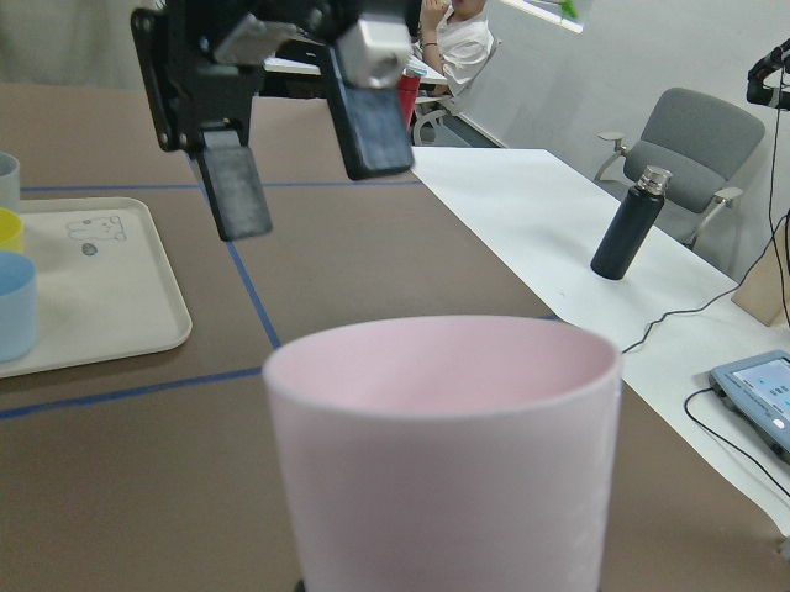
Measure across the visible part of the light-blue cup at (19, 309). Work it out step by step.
Real span: about 9.5 cm
Opposite edges: (19, 254), (19, 357)
Span in pixels = 357 - 254 = 103 px
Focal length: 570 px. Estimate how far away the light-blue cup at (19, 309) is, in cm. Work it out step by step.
Distance = focal length * real span / span in pixels = 570 * 9.5 / 103 = 52.6 cm
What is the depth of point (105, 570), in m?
0.41
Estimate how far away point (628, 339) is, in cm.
98.4
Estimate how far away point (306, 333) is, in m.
0.66
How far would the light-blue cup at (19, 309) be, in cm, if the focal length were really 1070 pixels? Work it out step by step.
Distance = focal length * real span / span in pixels = 1070 * 9.5 / 103 = 98.7 cm
